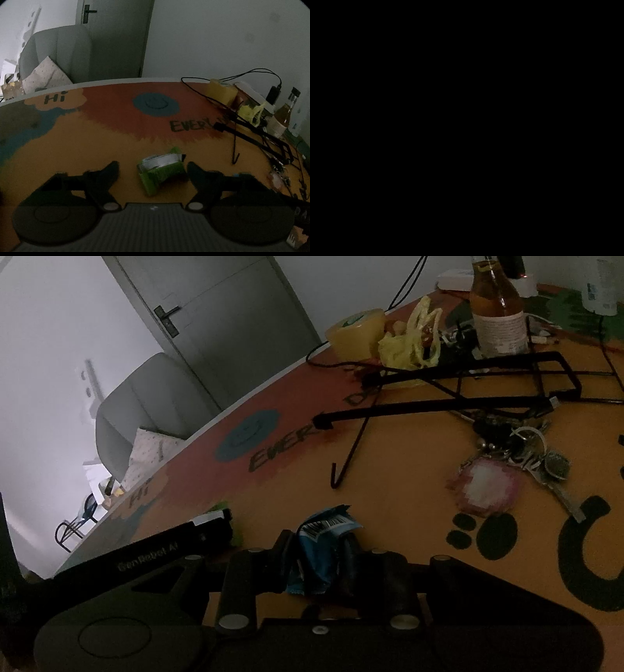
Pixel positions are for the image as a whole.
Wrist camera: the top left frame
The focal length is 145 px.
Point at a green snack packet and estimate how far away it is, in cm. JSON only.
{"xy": [161, 170], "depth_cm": 14.0}
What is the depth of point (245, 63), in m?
0.577
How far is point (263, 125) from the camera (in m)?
0.285
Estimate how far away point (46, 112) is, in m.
0.210
